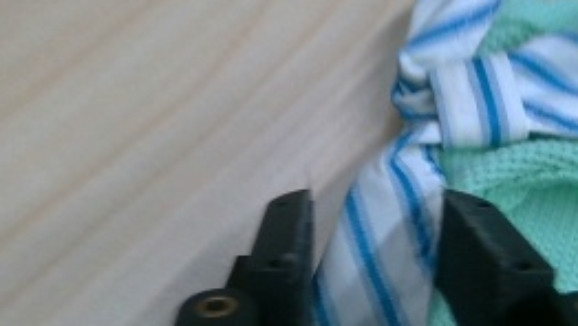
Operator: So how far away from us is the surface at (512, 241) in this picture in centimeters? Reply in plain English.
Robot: Relative to the camera, the surface at (512, 241) sits at a depth of 7.6 cm.
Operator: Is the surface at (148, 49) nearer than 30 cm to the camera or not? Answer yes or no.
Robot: Yes
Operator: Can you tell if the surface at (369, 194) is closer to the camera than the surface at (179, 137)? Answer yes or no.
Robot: Yes
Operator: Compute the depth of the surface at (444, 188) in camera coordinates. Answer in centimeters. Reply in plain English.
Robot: Measured from the camera, the surface at (444, 188) is 10.3 cm away.
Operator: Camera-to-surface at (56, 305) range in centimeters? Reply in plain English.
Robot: The camera sees the surface at (56, 305) at a depth of 12.6 cm.
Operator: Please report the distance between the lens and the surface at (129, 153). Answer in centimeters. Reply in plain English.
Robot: From where the picture was taken, the surface at (129, 153) is about 14.7 cm away.
